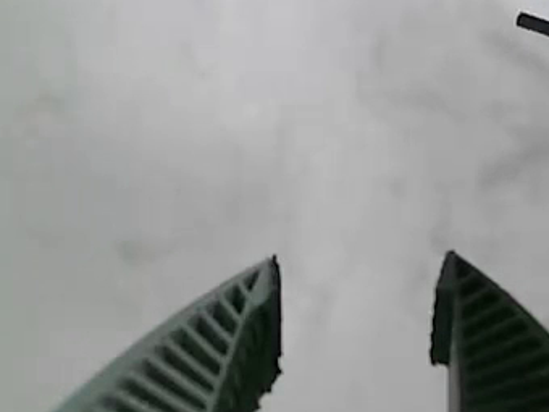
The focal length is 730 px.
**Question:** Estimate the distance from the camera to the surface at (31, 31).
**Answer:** ~0.188 meters

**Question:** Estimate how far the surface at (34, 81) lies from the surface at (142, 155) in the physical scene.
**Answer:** ~0.035 meters

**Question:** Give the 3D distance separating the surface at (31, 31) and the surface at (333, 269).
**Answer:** ~0.098 meters

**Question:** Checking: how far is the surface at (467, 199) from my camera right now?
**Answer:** ~0.171 meters

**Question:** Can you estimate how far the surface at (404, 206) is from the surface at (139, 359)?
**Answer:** ~0.086 meters

